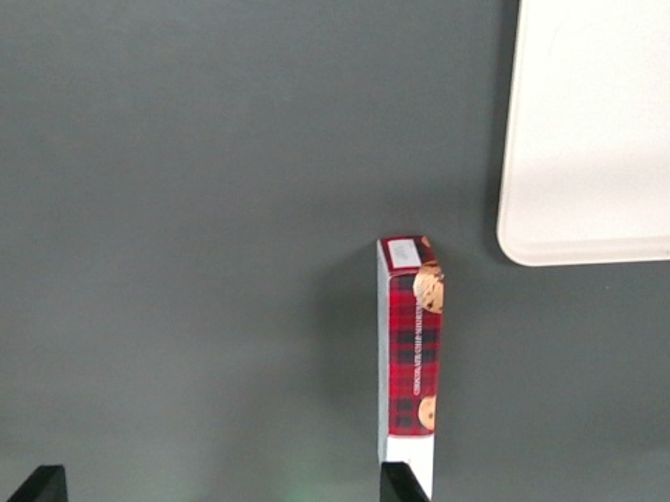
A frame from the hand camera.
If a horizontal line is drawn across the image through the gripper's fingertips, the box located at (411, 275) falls above it.
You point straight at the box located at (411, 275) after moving 12.4 cm to the right and 2.7 cm up.
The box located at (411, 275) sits 39.0 cm from the camera.
